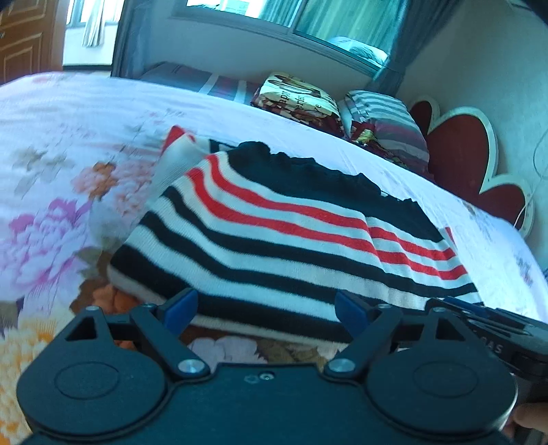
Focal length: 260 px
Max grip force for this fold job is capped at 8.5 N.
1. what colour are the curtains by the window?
The curtains are a blue-teal colour.
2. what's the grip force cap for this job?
8.5 N
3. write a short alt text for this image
A gripper's view of a folded striped garment lying on a bed with a floral cover.
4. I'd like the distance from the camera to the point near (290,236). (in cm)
24.5 cm.
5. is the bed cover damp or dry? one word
Unknown
